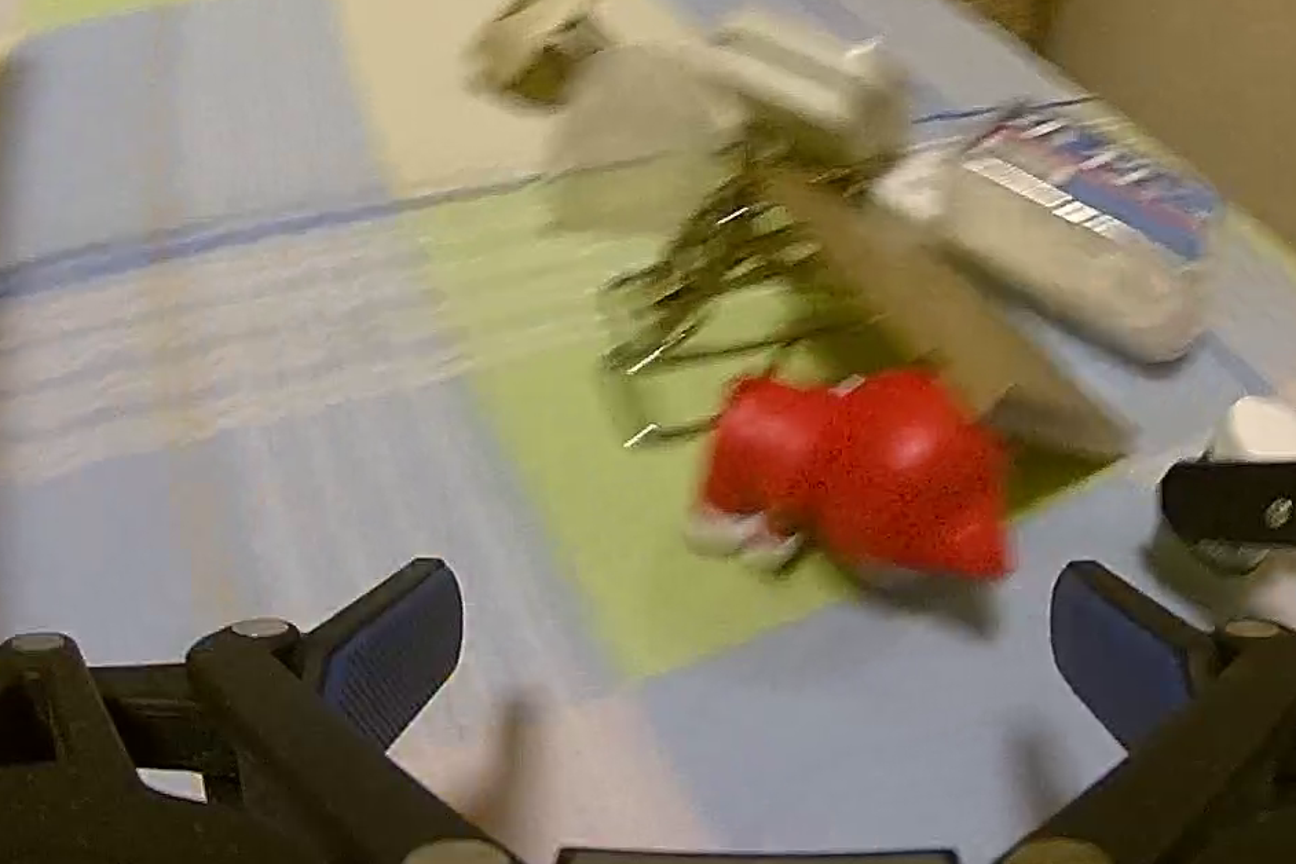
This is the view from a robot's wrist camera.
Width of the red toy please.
About 4 cm
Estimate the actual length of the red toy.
About 6 cm
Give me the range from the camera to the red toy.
About 20 cm
